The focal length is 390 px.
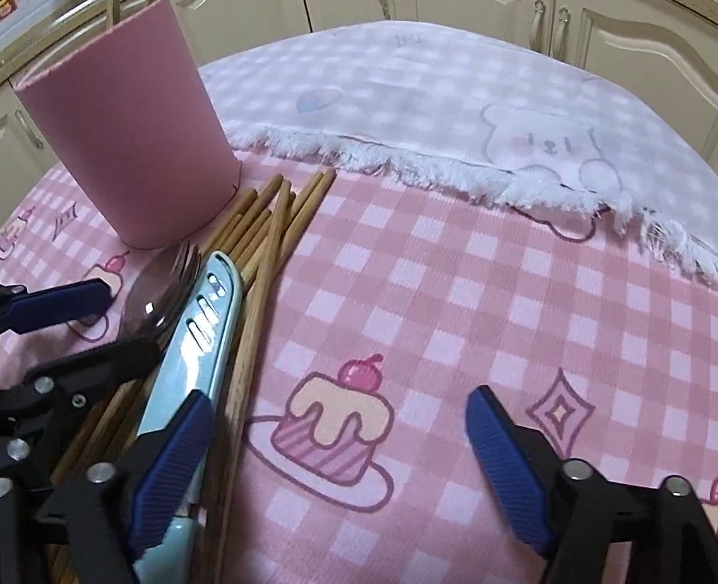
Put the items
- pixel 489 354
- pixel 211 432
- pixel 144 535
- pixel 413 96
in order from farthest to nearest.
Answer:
1. pixel 413 96
2. pixel 489 354
3. pixel 211 432
4. pixel 144 535

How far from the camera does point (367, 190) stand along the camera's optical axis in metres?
0.182

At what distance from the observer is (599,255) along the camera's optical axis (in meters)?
0.147

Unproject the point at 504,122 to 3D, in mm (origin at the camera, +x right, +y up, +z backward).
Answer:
(83, 95, -195)

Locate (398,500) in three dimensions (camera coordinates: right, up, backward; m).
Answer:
(0.013, -0.065, -0.110)

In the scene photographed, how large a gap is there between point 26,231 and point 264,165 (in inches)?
8.23

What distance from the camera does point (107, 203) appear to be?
0.156 meters

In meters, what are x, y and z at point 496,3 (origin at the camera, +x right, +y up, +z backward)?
(0.257, 0.523, -0.535)

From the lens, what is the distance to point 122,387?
0.137 meters

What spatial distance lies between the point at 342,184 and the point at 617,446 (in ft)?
0.544

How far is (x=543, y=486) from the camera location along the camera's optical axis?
70mm

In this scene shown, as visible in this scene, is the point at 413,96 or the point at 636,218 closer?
the point at 636,218

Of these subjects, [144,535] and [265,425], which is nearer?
[144,535]

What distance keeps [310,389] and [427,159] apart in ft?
0.405

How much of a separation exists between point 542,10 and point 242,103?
0.563m

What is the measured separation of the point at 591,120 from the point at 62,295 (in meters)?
0.306

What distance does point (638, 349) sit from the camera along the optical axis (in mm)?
122

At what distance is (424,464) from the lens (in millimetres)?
115

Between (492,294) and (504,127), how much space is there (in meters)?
0.109

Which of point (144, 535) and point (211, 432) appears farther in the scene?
point (211, 432)

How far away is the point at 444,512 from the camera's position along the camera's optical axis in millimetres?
106

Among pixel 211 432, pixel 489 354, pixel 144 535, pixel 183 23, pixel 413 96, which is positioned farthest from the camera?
pixel 183 23

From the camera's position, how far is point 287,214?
0.179 metres
